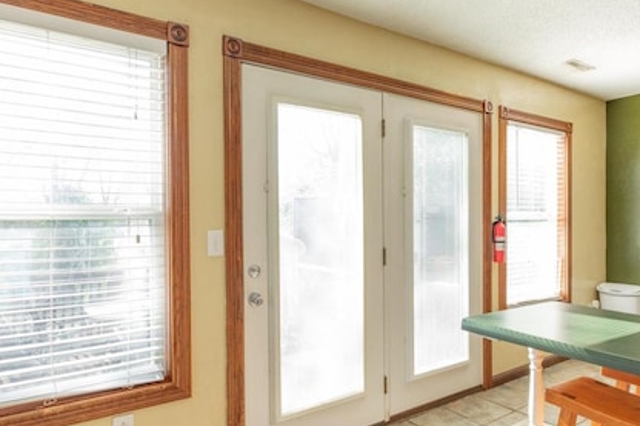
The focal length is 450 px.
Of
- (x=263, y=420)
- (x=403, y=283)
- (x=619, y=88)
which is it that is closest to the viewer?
(x=263, y=420)

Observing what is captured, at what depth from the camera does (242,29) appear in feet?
7.60

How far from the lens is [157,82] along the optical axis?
6.94 ft

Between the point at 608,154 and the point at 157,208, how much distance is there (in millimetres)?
4335

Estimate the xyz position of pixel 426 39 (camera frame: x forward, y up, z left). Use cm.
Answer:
(299, 115, -71)

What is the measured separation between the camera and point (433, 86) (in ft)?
10.0

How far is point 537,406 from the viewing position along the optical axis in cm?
171

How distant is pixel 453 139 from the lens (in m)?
3.16

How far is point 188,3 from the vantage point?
217 centimetres

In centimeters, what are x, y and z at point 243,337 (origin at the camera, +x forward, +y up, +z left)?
(228, -62, 37)

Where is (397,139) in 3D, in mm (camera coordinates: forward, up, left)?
(2841, 463, -495)

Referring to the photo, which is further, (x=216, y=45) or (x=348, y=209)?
(x=348, y=209)

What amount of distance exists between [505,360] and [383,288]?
147 centimetres

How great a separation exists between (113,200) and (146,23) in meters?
0.79

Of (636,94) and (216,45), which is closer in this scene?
(216,45)

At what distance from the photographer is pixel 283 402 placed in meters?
2.40

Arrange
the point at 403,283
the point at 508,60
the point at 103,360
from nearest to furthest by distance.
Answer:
1. the point at 103,360
2. the point at 403,283
3. the point at 508,60

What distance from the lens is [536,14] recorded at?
2.59m

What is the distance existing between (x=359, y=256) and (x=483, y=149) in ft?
4.58

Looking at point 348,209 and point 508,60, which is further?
point 508,60

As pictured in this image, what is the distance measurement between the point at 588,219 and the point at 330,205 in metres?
2.99

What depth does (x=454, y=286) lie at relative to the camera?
3136 millimetres

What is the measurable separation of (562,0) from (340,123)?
137 cm
